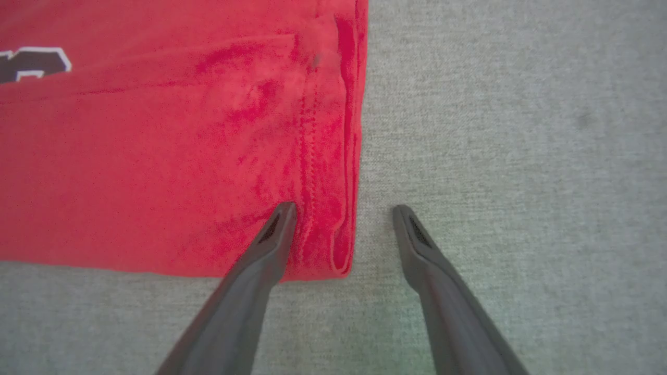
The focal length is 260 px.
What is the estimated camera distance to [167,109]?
114mm

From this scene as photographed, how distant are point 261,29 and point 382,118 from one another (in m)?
0.069

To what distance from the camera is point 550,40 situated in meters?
0.107

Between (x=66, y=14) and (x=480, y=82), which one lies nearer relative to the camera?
(x=480, y=82)

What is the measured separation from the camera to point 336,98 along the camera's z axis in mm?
105

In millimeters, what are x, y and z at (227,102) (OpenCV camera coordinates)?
(-46, -37, 112)

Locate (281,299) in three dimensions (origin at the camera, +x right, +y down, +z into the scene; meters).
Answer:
(-0.020, 0.043, 0.098)

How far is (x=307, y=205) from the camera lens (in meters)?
0.101

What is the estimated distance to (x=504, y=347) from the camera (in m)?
0.054

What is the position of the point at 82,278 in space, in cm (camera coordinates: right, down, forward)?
(-11.1, 4.0, 10.8)

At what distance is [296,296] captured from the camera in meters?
0.097

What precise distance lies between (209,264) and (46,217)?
0.275 ft

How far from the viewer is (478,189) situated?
98 millimetres

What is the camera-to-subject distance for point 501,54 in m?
0.106

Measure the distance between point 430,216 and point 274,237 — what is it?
0.190 ft

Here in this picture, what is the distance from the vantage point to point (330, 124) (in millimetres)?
104

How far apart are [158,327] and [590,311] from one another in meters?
0.165

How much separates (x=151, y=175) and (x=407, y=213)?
4.28 inches

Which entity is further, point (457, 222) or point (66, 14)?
point (66, 14)
